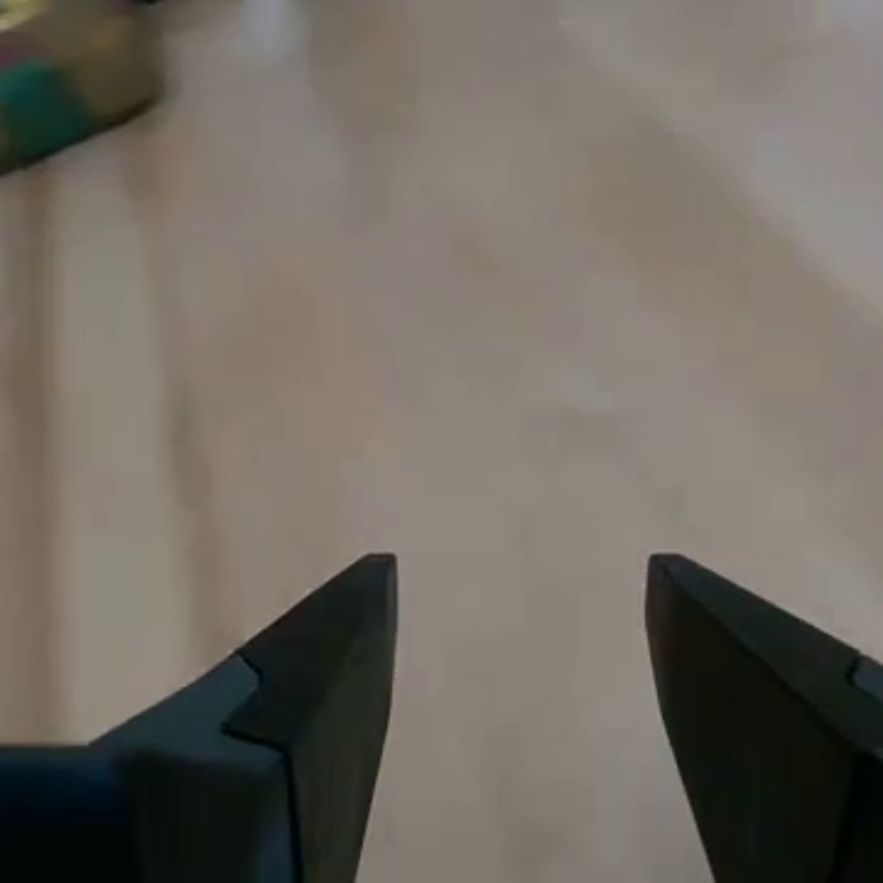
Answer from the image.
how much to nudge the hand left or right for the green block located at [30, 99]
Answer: 8.3 in left
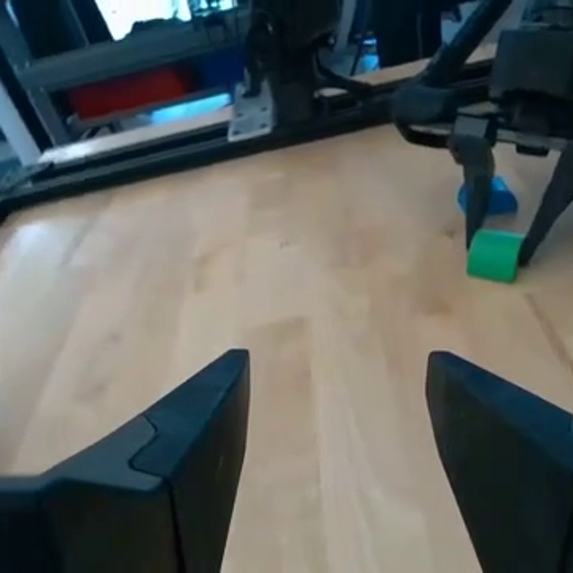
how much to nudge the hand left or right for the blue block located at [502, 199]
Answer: 5.8 in right
